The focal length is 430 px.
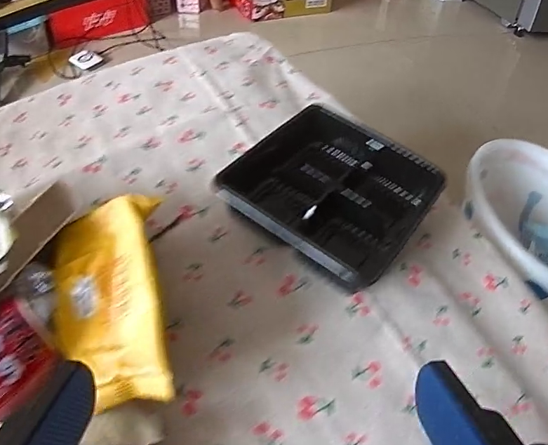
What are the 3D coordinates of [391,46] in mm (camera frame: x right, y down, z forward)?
(339, -508, 1142)

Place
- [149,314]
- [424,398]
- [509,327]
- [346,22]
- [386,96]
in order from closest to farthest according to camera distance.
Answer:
[424,398], [149,314], [509,327], [386,96], [346,22]

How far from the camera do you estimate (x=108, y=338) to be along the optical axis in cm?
19.6

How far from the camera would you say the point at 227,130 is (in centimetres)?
34.2

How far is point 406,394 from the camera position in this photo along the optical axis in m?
0.217

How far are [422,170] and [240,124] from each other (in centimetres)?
14.9

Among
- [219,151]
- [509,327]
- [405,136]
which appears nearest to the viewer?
[509,327]

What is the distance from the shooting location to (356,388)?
21.9 centimetres

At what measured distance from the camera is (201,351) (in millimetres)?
228

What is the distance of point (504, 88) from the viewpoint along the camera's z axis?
1.081 m

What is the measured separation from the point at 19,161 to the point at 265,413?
0.913 ft

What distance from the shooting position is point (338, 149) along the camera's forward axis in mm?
325

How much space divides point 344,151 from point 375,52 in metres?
0.919

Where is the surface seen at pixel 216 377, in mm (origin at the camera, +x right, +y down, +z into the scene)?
(-31, 83, 220)

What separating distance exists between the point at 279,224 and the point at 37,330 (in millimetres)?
142

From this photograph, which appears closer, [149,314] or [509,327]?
[149,314]

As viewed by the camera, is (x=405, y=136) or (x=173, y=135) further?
(x=405, y=136)

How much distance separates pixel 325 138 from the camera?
32.6cm

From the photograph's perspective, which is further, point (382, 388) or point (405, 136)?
point (405, 136)

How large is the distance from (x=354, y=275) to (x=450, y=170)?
68.7cm

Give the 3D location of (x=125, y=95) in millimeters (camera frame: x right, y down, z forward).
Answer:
(-135, -119, 370)

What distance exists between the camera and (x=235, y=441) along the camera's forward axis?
0.199 meters

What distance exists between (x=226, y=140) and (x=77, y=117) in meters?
0.141
